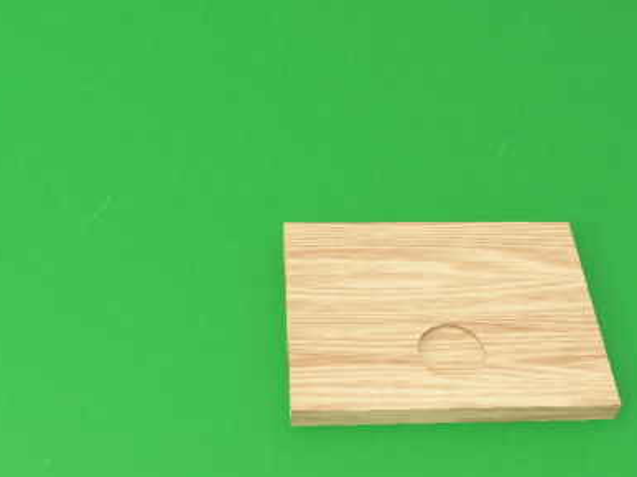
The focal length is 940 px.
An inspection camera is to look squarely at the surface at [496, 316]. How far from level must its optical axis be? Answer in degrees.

90

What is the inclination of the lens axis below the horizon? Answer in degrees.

48

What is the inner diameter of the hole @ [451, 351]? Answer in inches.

1

